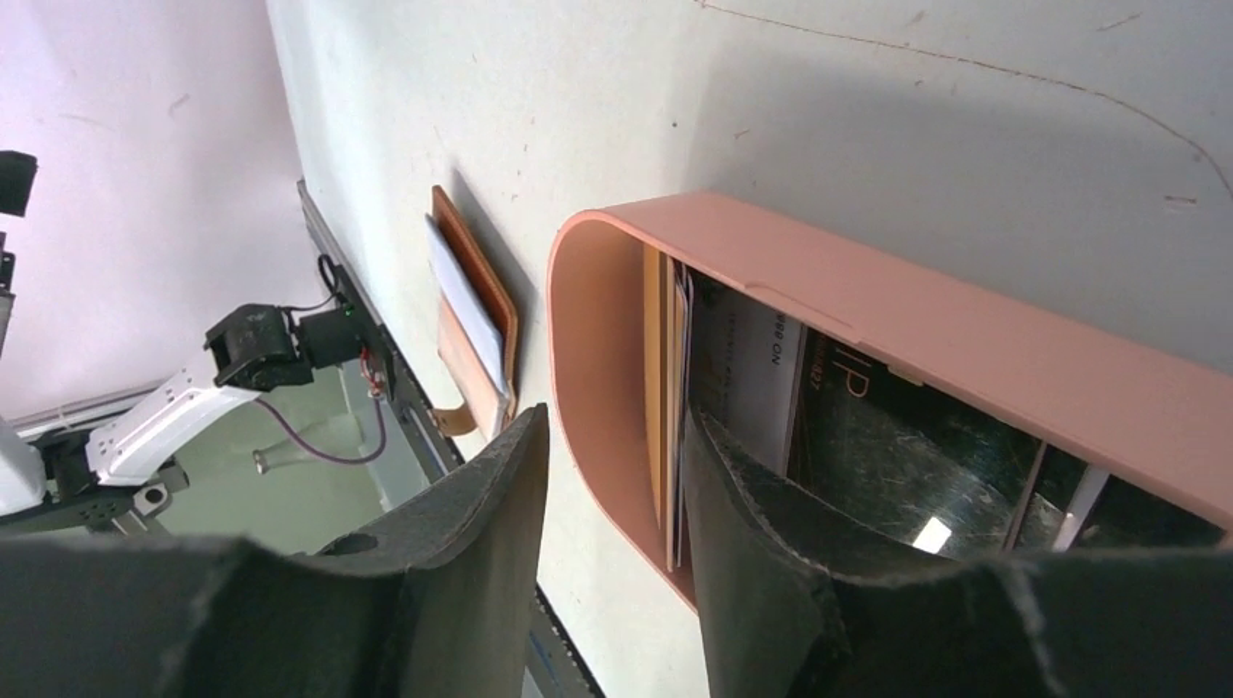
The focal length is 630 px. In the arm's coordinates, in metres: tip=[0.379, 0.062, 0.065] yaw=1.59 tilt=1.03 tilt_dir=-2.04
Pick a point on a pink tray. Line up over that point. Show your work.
Pink tray: at (1123, 403)
Spot straight below the gripper: (711, 383)
Gap right in the image ≈ 0.082 m
Gap up in the image ≈ 0.035 m, ignoring height (the point only appears below the landing spot because of the viewpoint)
Image right, in the arm's axes = (cos(yaw), sin(yaw)) = (cos(1.59), sin(1.59)) = (-0.019, 1.000)
Image up, in the arm's axes = (-sin(yaw), cos(yaw)) = (-1.000, -0.019)
Move = gap right × image right + gap up × image up = 0.082 × (-0.019, 1.000) + 0.035 × (-1.000, -0.019) = (-0.037, 0.081) m
New position = tip + move = (0.379, 0.062) + (-0.037, 0.081) = (0.342, 0.143) m
Distance to move = √((-0.037)² + 0.081²) = 0.089 m
Lined up already (within 0.02 m)? 0.089 ≥ 0.02, so no
